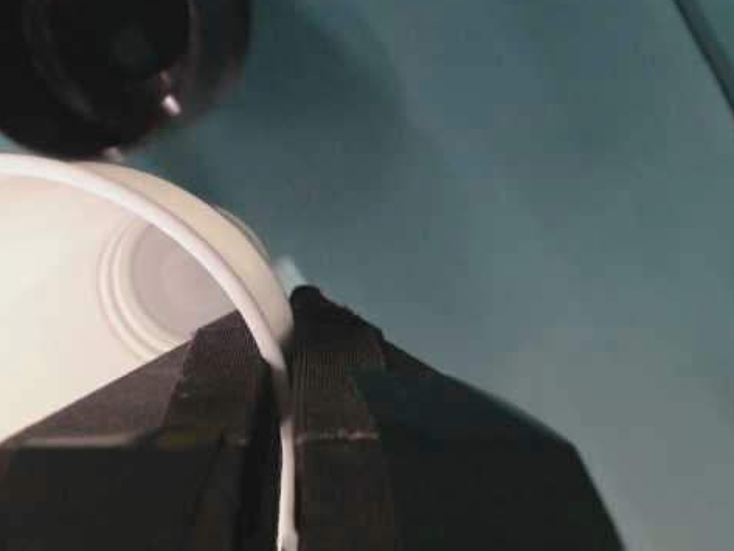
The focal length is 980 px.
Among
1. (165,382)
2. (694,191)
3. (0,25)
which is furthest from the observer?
(694,191)

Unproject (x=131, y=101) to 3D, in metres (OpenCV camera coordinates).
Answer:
(-0.077, -0.057, 0.318)

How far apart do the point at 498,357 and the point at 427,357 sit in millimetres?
25

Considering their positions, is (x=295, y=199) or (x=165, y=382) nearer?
(x=165, y=382)

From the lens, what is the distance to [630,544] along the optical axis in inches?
13.56

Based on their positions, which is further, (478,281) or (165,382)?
(478,281)

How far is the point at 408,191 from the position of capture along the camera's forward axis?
1.068ft

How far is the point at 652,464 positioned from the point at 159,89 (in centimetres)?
21.1

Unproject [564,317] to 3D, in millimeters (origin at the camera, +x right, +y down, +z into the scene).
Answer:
(66, 14, 329)

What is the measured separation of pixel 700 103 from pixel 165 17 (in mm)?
172

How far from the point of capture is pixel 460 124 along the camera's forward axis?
31.8 cm

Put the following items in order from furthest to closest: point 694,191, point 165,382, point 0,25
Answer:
point 694,191 > point 0,25 > point 165,382

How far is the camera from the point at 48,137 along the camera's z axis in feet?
0.922

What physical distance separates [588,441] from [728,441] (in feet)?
0.153

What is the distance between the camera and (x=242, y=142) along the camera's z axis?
32.9 centimetres

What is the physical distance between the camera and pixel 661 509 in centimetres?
34.0

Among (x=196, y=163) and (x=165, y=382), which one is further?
(x=196, y=163)

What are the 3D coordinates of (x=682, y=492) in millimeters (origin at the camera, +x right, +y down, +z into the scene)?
(110, 76, 337)

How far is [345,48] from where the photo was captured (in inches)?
12.47

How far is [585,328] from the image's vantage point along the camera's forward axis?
329mm

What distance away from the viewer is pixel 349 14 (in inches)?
12.36

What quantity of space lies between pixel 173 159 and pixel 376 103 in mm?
73

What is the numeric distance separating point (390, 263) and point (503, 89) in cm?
6.8
